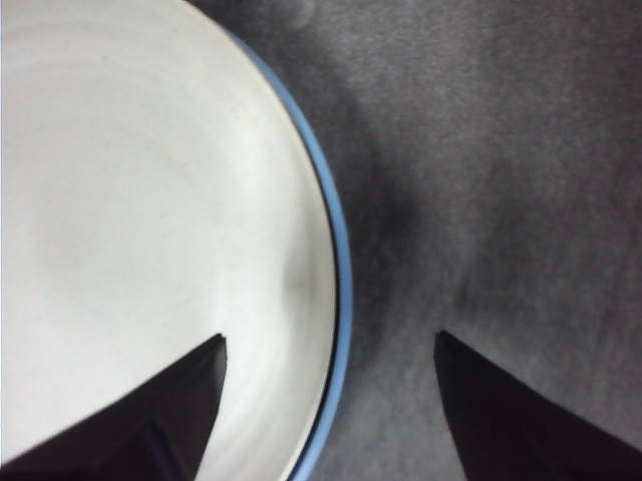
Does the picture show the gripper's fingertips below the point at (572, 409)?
no

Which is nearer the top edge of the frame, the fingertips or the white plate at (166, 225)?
the white plate at (166, 225)

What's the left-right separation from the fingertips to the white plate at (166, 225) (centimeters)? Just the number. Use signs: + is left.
6.1

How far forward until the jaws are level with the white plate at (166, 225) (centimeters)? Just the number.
5.3

